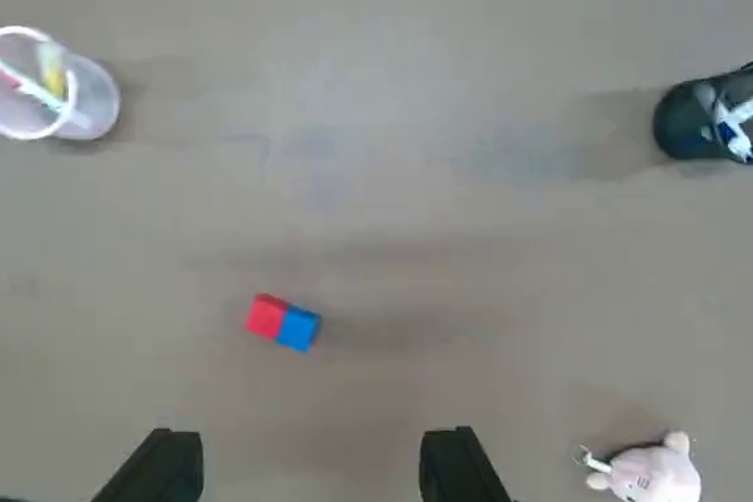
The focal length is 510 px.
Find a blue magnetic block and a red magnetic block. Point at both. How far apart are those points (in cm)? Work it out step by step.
Blue magnetic block: at (297, 330), depth: about 54.0 cm
Red magnetic block: at (266, 315), depth: about 53.9 cm
Difference in the image plane: about 3.5 cm
Depth difference = 54.0 - 53.9 = 0.1 cm
Distance = sqrt(difference in the image plane^2 + depth difference^2) = sqrt(3.5^2 + 0.1^2) = 3.5 cm
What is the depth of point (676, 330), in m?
0.584
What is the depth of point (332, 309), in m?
0.574
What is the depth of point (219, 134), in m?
0.535
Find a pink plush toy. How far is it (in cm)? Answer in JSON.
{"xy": [655, 480], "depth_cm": 55.6}
